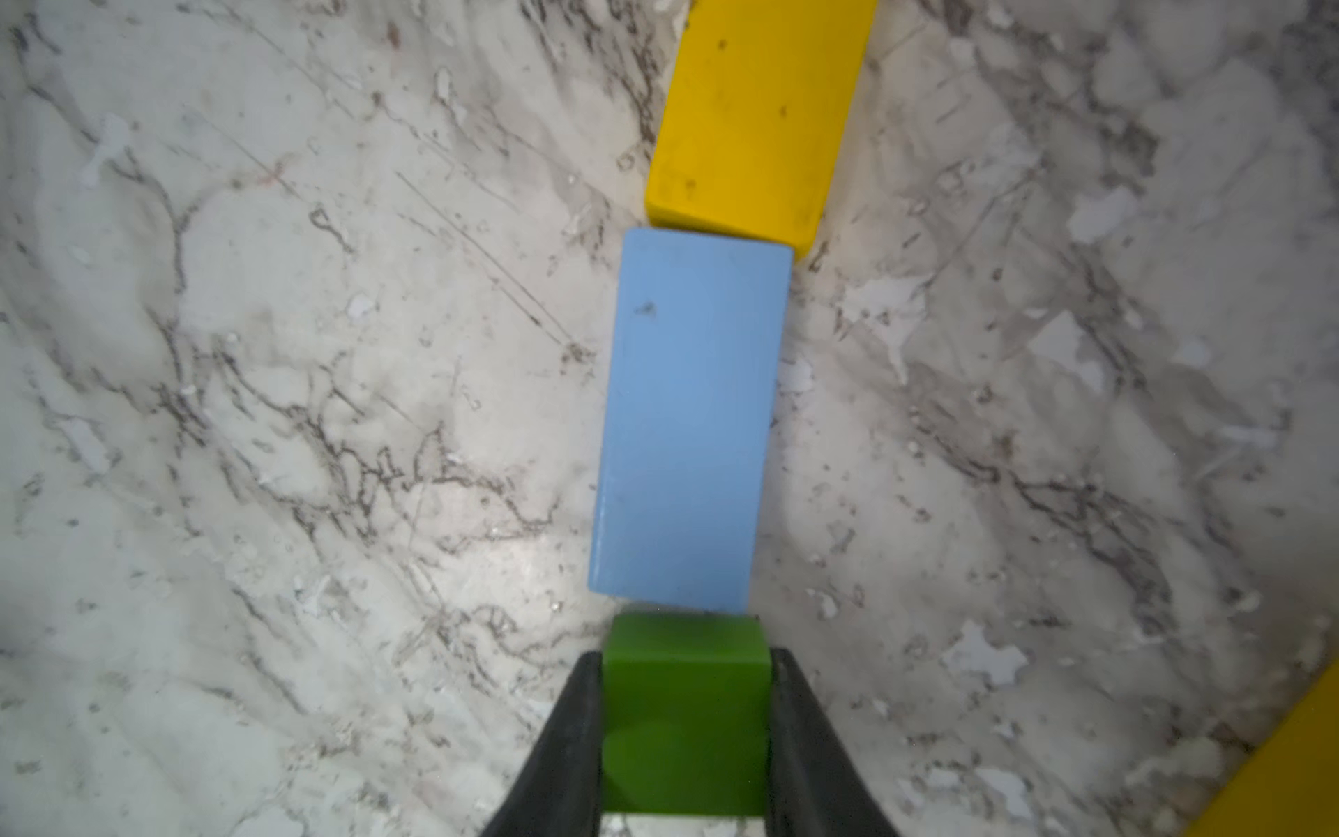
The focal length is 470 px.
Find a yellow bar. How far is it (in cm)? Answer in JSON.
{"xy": [769, 56], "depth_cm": 7.6}
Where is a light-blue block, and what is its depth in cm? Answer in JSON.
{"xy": [699, 321], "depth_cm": 8.0}
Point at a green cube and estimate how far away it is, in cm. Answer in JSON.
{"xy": [685, 667], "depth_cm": 8.1}
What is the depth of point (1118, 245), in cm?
9.0
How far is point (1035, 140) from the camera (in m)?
0.089
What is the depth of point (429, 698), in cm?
10.4
